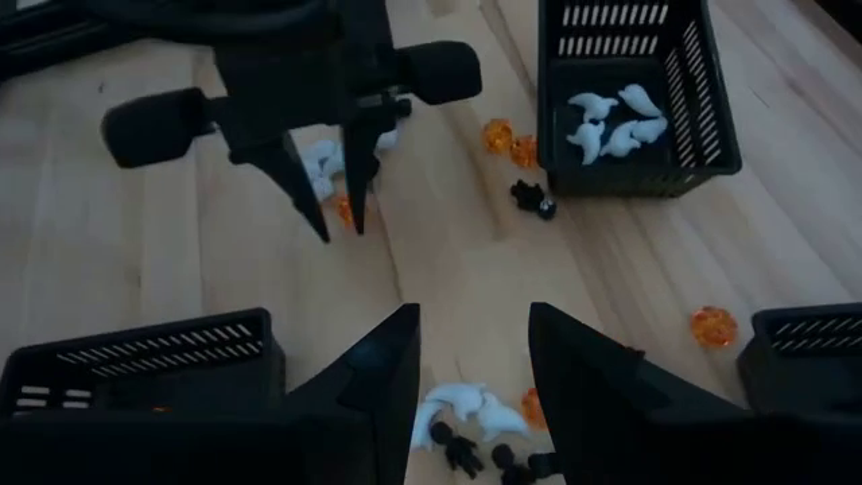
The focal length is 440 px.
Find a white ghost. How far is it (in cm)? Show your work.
Location: (587, 136)
Edge pixels: (581, 125), (599, 152)
Size in the image = sqrt((599 - 581)^2 + (152 - 125)^2) = 32 px
True size ≈ 2.4 cm
Depth = focal length * true size / size in the image = 440 * 2.4 / 32 = 33.0 cm
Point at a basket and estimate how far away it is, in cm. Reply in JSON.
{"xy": [614, 42], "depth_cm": 34.3}
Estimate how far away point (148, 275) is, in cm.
32.0
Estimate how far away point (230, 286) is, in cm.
30.9
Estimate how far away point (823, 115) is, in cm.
31.4
